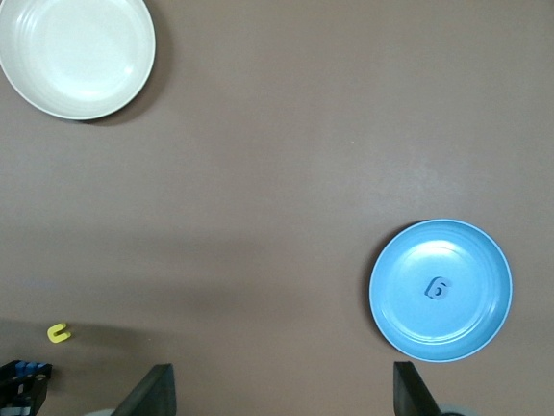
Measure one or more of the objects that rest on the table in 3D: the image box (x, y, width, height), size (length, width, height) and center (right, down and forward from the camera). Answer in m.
blue plate: [369, 220, 144, 142], [0.192, 0.191, 0.021], [0.225, 0.113, 0.494] m

